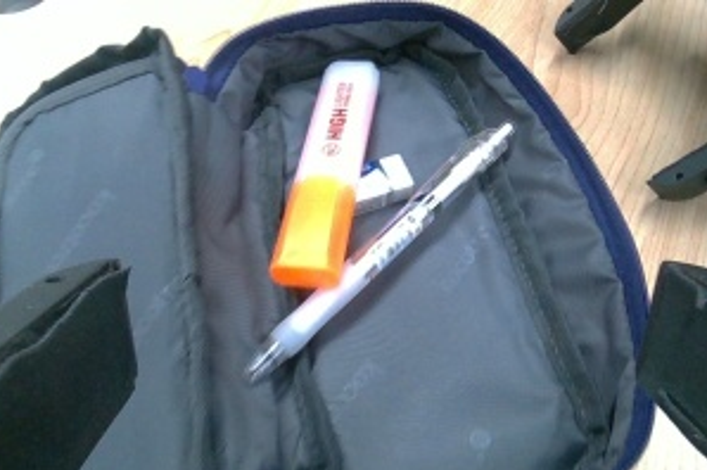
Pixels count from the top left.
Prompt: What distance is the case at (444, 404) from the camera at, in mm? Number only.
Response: 179

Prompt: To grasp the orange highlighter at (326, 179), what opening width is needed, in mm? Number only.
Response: 24

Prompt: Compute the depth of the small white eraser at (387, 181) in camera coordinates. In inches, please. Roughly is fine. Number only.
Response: 8

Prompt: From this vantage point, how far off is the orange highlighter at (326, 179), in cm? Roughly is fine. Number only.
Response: 19

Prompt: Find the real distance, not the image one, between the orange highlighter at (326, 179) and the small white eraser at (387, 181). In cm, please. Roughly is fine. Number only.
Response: 3

